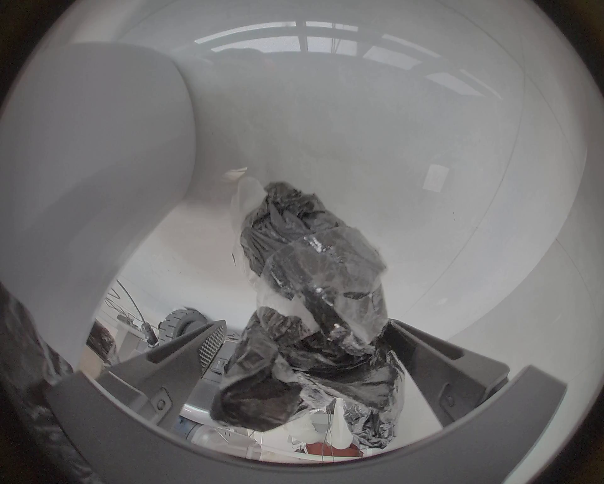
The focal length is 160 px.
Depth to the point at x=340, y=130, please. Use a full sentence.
Measured from the camera, the point at x=340, y=130 is 111mm away.
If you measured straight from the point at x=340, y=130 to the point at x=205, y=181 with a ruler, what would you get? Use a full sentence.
The point at x=340, y=130 and the point at x=205, y=181 are 136mm apart.
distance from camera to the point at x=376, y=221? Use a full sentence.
The point at x=376, y=221 lies at roughly 162mm from the camera.
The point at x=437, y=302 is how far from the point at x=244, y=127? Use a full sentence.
The point at x=437, y=302 lies at a distance from the point at x=244, y=127 of about 446mm.
